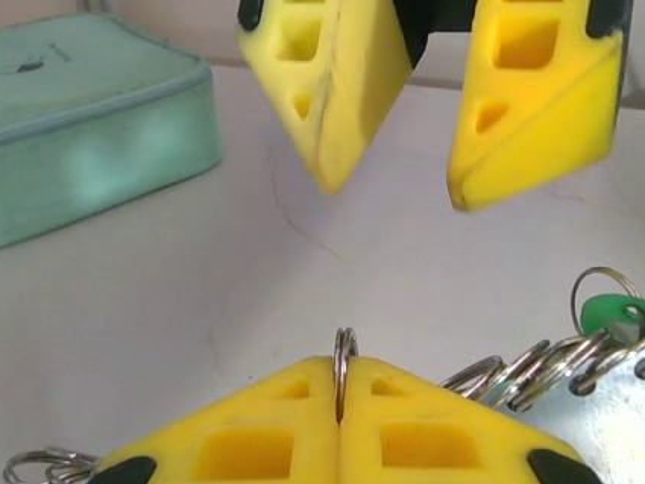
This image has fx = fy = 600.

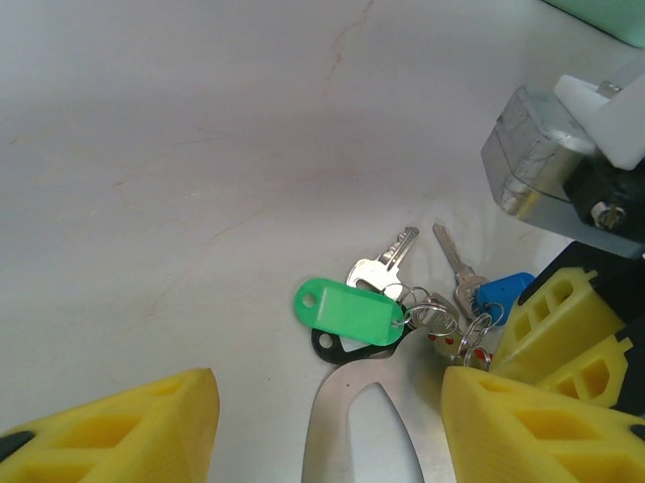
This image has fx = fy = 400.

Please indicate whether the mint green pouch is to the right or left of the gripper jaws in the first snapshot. left
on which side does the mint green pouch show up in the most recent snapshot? right
